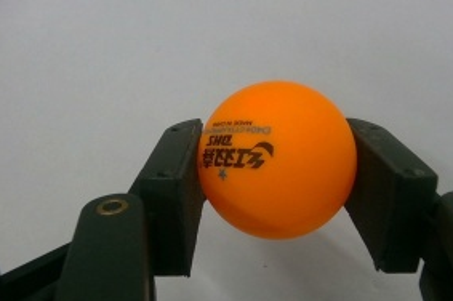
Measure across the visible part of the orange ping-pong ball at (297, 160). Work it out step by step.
Real span: about 3.8 cm
Edges: (199, 160), (356, 160)
Span in the image = 356 - 199 = 157 px
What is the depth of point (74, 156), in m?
0.174
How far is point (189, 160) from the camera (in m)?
0.083
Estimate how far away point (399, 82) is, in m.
0.165
